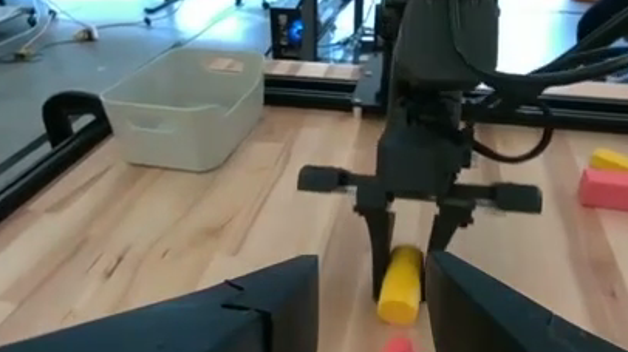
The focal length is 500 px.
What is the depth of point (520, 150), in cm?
61.8
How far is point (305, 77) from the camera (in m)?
0.763
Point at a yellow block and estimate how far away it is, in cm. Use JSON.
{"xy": [401, 283], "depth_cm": 38.5}
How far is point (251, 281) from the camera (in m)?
0.086
